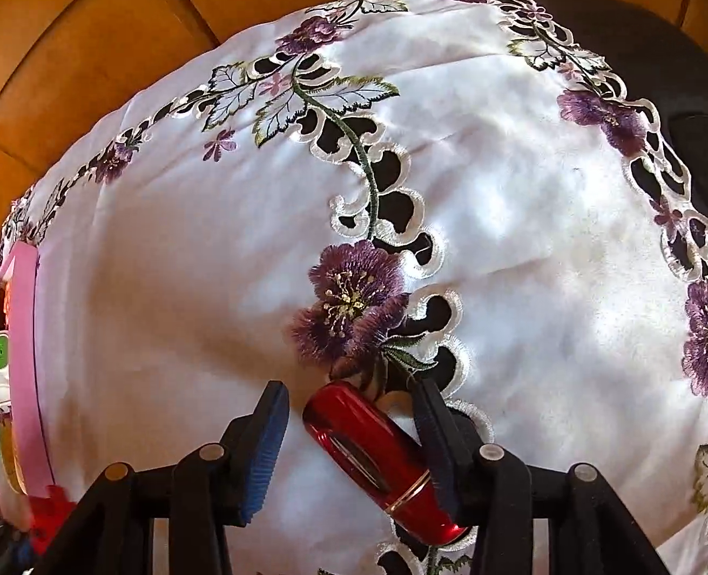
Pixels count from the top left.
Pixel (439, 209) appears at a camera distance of 14.7cm.
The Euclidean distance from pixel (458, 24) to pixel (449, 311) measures 22.5cm.
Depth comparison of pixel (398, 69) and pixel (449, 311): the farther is pixel (398, 69).
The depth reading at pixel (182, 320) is 16.3cm.
